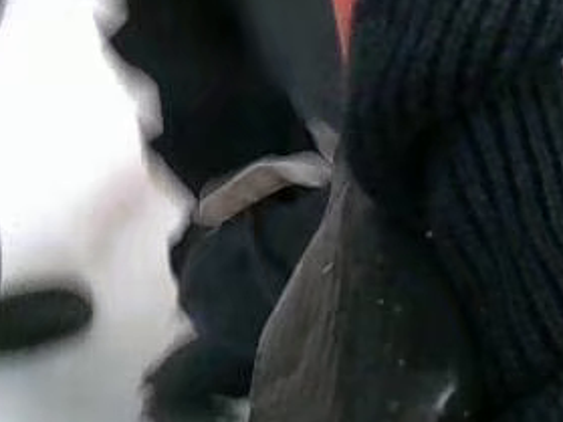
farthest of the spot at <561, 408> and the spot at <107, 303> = spot at <107, 303>
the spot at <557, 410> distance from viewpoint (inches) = 2.2
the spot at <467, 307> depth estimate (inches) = 2.3
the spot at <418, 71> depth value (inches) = 2.2
